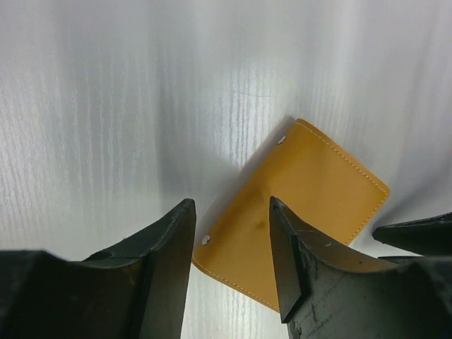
### Determine the left-right offset of the orange wallet at (x=308, y=172) from the fingertips. [millimeters] Digits only. Positive means right.
44

### How far does the hand have to reach forward to get level with the orange wallet at (x=308, y=172) (millimeters)? Digits only.
19

